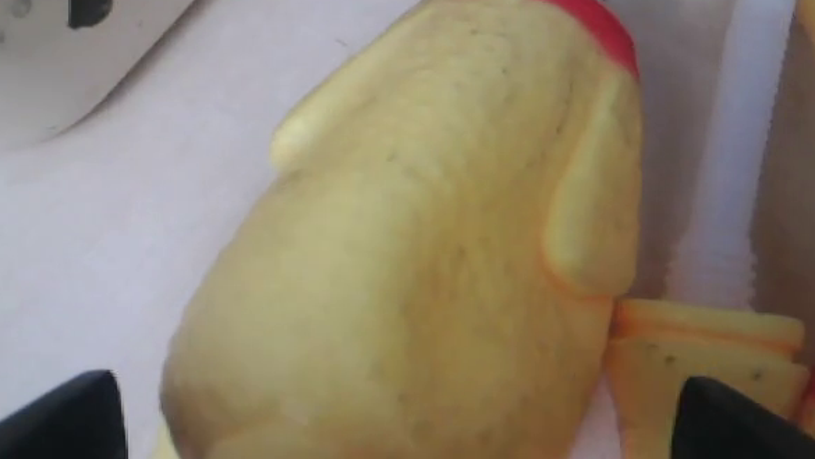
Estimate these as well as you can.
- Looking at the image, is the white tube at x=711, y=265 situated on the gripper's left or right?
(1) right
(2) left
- 1
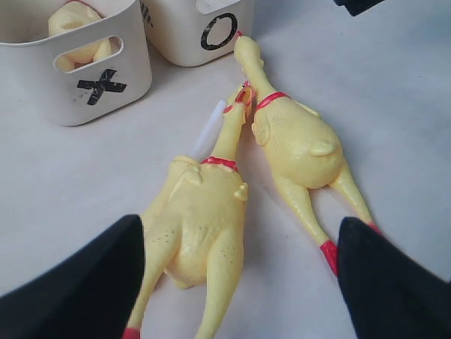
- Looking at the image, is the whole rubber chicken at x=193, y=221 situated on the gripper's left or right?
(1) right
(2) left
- 2
